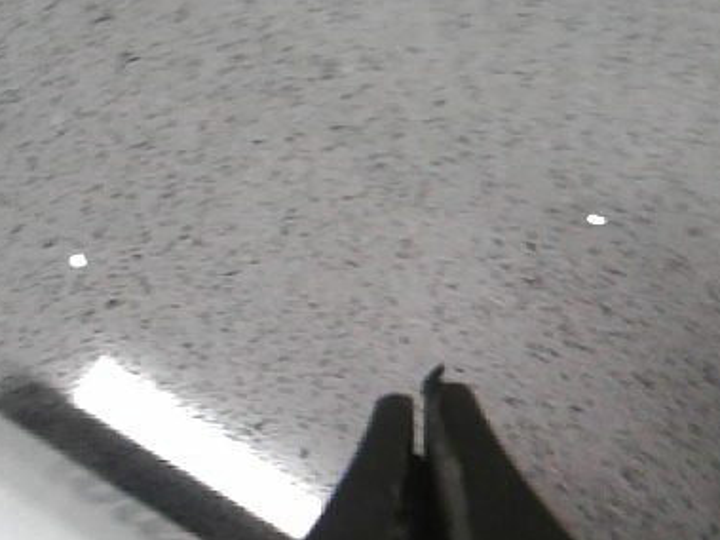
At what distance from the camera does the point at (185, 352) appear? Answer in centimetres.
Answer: 29.9 centimetres.
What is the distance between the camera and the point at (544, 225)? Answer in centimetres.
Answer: 28.8 centimetres.
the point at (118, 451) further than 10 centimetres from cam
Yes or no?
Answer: Yes.
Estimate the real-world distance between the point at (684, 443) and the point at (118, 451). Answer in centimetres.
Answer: 17.1 centimetres.
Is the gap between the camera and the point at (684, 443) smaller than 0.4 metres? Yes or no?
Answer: Yes.
